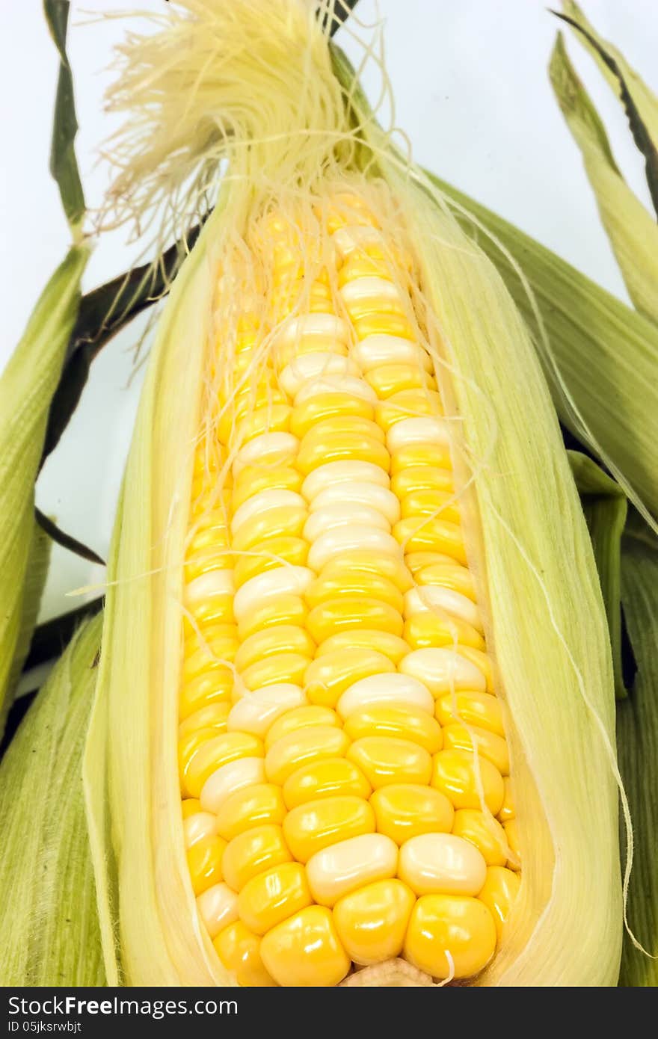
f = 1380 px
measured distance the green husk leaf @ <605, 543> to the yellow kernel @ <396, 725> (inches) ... 2
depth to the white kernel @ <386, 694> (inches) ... 5
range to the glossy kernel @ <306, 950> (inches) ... 5
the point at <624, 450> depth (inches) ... 7
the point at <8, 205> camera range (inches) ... 10
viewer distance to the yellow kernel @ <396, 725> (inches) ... 5
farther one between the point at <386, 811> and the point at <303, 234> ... point at <303, 234>
